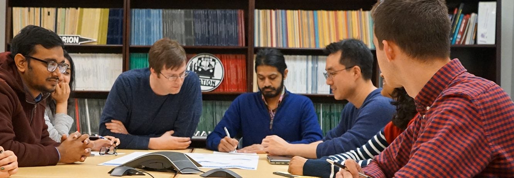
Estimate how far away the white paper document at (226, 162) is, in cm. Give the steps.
Edge pixels: (187, 155), (258, 158)
True size ≈ 31.7 cm
Apparent size = sqrt((258 - 187)^2 + (158 - 155)^2) = 71 px
Focal length ≈ 460 px
Distance from the camera = focal length * true size / apparent size = 460 * 31.7 / 71 = 205.4 cm
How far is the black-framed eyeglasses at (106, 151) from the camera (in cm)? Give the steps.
Edge pixels: (98, 153), (117, 153)
True size ≈ 9.5 cm
Apparent size = 117 - 98 = 19 px
Distance from the camera = focal length * true size / apparent size = 460 * 9.5 / 19 = 230.0 cm
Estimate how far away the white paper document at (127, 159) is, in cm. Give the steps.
Edge pixels: (97, 164), (151, 151)
True size ≈ 23.9 cm
Apparent size = sqrt((151 - 97)^2 + (164 - 151)^2) = 56 px
Distance from the camera = focal length * true size / apparent size = 460 * 23.9 / 56 = 196.3 cm
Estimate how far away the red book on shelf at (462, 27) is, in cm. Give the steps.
Edge pixels: (466, 14), (455, 44)
True size ≈ 23.4 cm
Apparent size = sqrt((466 - 455)^2 + (44 - 14)^2) = 32 px
Distance from the camera = focal length * true size / apparent size = 460 * 23.4 / 32 = 336.4 cm
